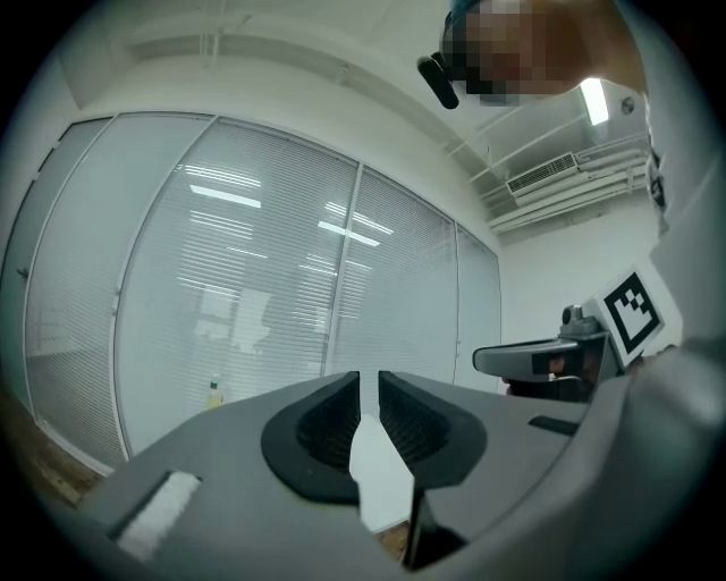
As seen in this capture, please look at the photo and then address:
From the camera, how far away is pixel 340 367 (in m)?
0.846

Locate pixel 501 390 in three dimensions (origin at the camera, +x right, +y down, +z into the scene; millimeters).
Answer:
(1730, 1275, 1623)

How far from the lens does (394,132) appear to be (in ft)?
4.578

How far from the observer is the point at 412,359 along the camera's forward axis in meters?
1.070

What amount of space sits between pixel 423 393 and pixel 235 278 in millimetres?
868

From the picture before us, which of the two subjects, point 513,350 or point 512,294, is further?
point 512,294

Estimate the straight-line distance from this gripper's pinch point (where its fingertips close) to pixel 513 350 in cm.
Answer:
12.3

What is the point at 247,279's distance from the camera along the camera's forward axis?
702 millimetres

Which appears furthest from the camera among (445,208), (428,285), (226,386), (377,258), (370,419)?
(445,208)

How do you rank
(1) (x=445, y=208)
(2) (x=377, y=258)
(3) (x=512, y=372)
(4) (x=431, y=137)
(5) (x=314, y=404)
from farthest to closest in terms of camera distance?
(4) (x=431, y=137)
(1) (x=445, y=208)
(2) (x=377, y=258)
(3) (x=512, y=372)
(5) (x=314, y=404)

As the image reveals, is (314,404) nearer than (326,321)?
Yes

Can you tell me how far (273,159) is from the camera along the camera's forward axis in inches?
31.60

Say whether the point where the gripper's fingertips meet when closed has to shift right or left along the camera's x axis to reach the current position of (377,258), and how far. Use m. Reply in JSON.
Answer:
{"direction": "right", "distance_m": 0.071}

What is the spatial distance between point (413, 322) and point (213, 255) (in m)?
1.193

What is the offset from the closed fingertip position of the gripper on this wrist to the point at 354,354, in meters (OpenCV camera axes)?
(-0.061, 0.298, 0.781)

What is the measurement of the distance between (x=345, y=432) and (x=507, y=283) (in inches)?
112.47

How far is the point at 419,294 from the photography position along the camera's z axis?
1176 mm

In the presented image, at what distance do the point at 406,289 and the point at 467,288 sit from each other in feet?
2.663

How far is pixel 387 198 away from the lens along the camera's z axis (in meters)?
1.173

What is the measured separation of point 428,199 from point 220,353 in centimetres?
181.8

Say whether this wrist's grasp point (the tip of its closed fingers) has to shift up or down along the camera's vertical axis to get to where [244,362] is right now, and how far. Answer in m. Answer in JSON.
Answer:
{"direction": "down", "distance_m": 0.274}

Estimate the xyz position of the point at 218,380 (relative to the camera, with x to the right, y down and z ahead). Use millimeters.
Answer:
(-645, 403, 568)

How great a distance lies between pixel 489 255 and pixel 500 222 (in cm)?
60.4

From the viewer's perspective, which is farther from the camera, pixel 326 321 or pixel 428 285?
pixel 428 285

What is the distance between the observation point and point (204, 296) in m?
0.594

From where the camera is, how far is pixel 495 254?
202.9cm

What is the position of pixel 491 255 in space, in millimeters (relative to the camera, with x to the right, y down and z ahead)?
(1700, -454, 1959)
